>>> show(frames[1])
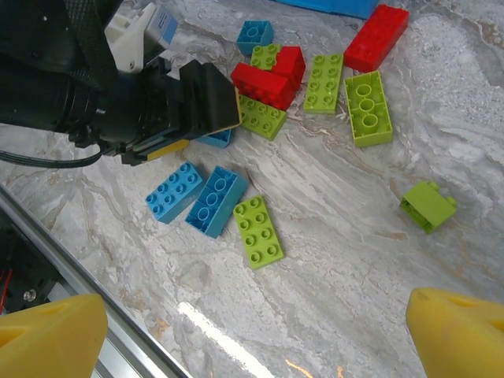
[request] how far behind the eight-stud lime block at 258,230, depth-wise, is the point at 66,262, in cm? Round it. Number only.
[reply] 8
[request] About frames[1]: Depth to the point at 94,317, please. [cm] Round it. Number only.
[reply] 9
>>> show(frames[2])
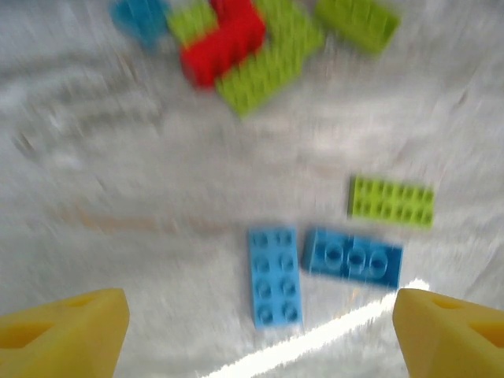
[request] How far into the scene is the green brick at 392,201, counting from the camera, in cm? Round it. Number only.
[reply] 23
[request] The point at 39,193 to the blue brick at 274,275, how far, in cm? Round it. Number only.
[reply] 17
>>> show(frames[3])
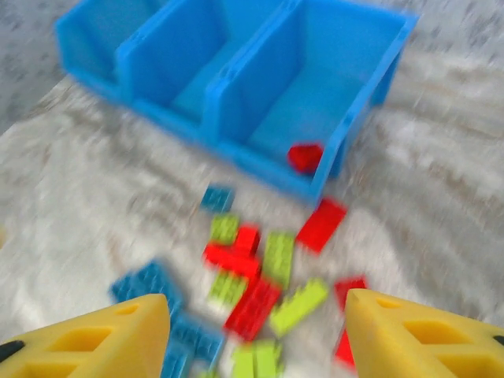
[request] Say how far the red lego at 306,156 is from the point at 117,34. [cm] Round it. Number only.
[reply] 40
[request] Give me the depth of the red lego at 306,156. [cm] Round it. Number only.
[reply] 39
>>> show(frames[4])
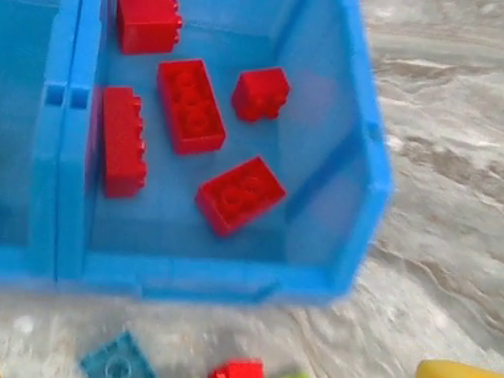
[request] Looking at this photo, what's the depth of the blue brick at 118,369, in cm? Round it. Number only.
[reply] 27
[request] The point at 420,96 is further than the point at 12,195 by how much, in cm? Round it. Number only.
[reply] 14
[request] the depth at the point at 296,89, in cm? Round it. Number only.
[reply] 36
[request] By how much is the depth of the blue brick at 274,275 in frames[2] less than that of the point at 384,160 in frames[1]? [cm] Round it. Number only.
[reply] 7
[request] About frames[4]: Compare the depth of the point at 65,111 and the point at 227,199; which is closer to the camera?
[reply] point at 65,111
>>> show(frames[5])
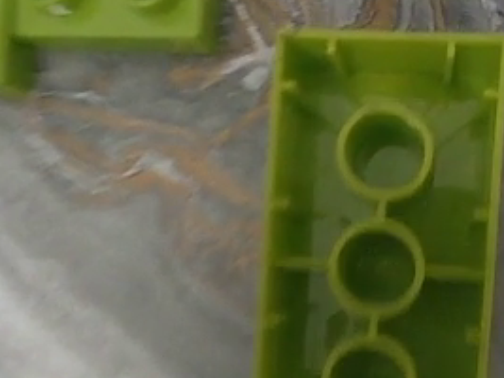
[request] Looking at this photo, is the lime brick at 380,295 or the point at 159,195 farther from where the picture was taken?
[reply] point at 159,195
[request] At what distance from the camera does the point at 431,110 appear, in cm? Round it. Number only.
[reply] 11
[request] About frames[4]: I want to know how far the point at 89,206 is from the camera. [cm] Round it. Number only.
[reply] 26
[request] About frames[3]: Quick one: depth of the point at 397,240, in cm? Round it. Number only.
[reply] 35
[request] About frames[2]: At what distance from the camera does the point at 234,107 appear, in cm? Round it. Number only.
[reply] 23
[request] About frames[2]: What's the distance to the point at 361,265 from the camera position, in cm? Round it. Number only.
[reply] 21
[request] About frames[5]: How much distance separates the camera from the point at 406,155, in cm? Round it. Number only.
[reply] 11
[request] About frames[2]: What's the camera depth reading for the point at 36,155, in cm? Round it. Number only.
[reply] 22
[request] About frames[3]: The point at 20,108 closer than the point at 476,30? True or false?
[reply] False
